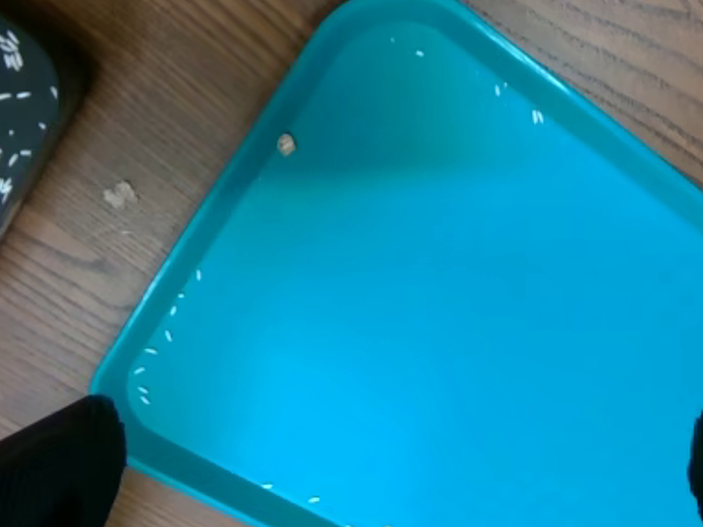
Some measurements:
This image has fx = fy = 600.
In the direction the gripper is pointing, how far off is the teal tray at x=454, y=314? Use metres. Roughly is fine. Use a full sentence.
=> The approach depth from the fingertips to the teal tray at x=454, y=314 is about 0.20 m.
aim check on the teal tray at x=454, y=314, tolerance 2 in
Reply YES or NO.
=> NO
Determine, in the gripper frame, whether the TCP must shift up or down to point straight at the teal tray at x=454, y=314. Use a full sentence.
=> In the end effector's frame, the vertical direction toward the teal tray at x=454, y=314 is down.
